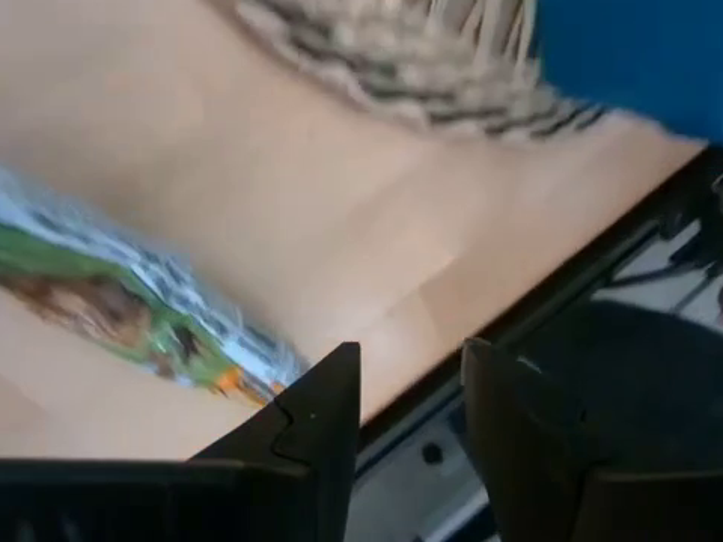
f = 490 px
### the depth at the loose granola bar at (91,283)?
0.115 m, roughly.

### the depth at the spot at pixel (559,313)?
0.249 m, roughly.

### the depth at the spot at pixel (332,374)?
0.086 m, roughly.

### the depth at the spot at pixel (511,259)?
0.225 m, roughly.

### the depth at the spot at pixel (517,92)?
0.181 m, roughly.

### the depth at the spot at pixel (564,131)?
0.198 m, roughly.

